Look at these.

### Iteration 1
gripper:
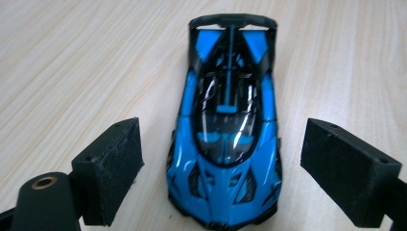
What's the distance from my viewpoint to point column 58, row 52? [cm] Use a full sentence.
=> Point column 58, row 52 has a depth from the camera of 20.7 centimeters.
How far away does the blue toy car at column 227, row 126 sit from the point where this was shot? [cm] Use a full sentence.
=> The scene depth at the blue toy car at column 227, row 126 is 12.7 centimeters.
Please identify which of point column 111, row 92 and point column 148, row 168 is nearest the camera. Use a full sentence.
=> In the depth comparison of point column 111, row 92 and point column 148, row 168, the closer one is point column 148, row 168.

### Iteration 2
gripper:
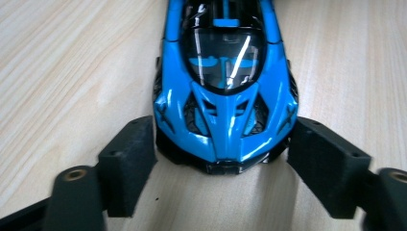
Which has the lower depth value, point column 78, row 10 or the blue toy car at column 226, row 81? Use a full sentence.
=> Of point column 78, row 10 and the blue toy car at column 226, row 81, the camera is closer to the blue toy car at column 226, row 81.

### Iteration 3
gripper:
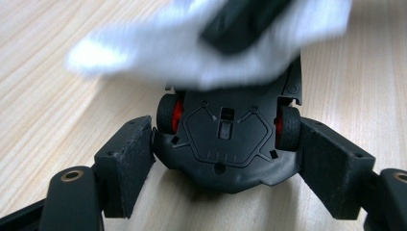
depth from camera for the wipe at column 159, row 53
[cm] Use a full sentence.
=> The scene depth at the wipe at column 159, row 53 is 8.1 centimeters.

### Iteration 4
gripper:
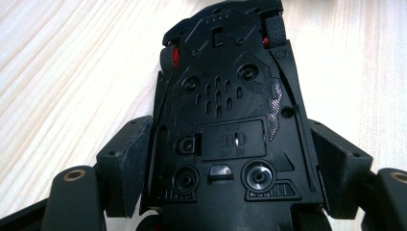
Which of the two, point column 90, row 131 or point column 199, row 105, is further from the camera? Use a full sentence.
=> Between point column 90, row 131 and point column 199, row 105, the object deeper in the scene is point column 90, row 131.
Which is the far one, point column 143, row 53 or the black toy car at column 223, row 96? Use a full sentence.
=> Of point column 143, row 53 and the black toy car at column 223, row 96, the more remote from the camera is point column 143, row 53.
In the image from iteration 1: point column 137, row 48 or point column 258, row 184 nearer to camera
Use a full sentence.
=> Between point column 137, row 48 and point column 258, row 184, the lens is nearest to point column 258, row 184.
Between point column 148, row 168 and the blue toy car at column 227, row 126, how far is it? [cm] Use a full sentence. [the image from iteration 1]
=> The straight-line distance between the blue toy car at column 227, row 126 and point column 148, row 168 is 6.4 centimeters.

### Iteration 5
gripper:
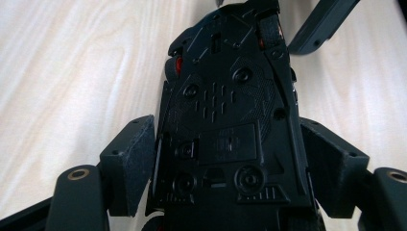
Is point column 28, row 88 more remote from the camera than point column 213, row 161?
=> yes
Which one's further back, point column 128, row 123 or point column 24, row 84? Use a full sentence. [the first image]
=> Of the two, point column 128, row 123 and point column 24, row 84, the farther is point column 24, row 84.
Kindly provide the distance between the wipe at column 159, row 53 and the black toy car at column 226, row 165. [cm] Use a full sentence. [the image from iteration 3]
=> A string stretched from the wipe at column 159, row 53 to the black toy car at column 226, row 165 would measure 5.1 centimeters.
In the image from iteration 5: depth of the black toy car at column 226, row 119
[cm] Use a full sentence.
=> From the lens, the black toy car at column 226, row 119 is about 8.0 centimeters away.
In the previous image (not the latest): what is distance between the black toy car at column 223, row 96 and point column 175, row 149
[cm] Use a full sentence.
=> The 3D distance between the black toy car at column 223, row 96 and point column 175, row 149 comes to 2.8 centimeters.
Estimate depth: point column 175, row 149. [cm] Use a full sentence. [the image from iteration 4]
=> Looking through the camera, point column 175, row 149 is about 8.1 centimeters away.
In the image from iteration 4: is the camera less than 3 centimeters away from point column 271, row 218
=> no
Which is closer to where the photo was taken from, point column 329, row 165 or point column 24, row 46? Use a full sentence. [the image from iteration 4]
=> Between point column 329, row 165 and point column 24, row 46, the one that comes first in depth is point column 329, row 165.
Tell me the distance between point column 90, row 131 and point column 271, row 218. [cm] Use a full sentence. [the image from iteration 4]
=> The direct distance between point column 90, row 131 and point column 271, row 218 works out to 11.0 centimeters.
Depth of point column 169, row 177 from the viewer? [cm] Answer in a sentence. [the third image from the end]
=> The distance between the camera and point column 169, row 177 comes out to 11.3 centimeters.
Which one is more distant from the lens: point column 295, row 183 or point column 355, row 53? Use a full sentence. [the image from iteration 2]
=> Measured from the camera, the farther of point column 295, row 183 and point column 355, row 53 is point column 355, row 53.
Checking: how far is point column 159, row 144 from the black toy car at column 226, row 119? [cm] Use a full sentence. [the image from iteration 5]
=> The real-world distance between point column 159, row 144 and the black toy car at column 226, row 119 is approximately 3.1 centimeters.
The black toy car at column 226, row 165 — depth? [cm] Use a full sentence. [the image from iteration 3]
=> In camera coordinates, the black toy car at column 226, row 165 has a depth of 8.1 centimeters.
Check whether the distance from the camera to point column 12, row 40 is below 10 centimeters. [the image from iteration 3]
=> no
